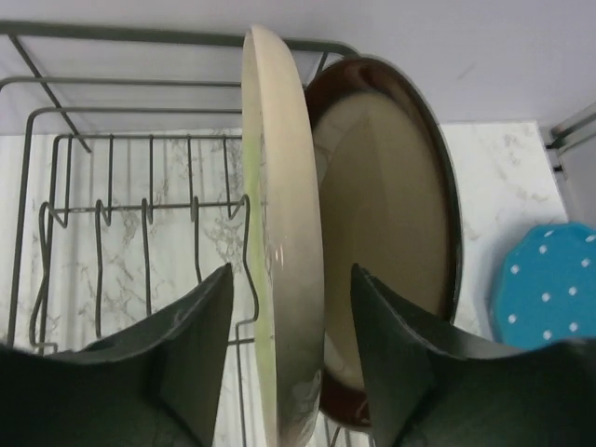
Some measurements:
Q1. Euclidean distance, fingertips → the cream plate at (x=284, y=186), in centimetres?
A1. The gap between the jaw tips and the cream plate at (x=284, y=186) is about 5.1 centimetres.

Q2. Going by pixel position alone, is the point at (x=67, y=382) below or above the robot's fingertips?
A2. The point at (x=67, y=382) appears below the robot's fingertips in the photo.

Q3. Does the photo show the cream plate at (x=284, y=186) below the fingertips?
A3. No.

